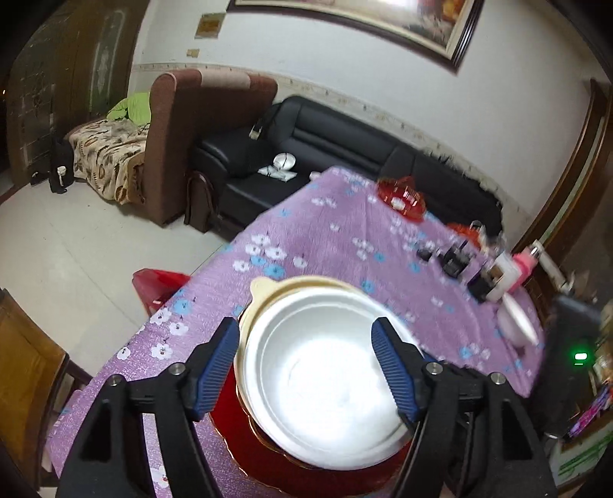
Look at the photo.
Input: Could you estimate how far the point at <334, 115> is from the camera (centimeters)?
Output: around 131.3 cm
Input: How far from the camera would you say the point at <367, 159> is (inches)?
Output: around 52.7 in
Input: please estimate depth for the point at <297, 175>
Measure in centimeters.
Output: around 137.9 cm
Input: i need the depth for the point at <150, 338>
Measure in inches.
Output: around 6.9 in
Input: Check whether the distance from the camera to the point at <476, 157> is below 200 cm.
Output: yes
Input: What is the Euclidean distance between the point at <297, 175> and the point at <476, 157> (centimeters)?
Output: around 131.4 cm
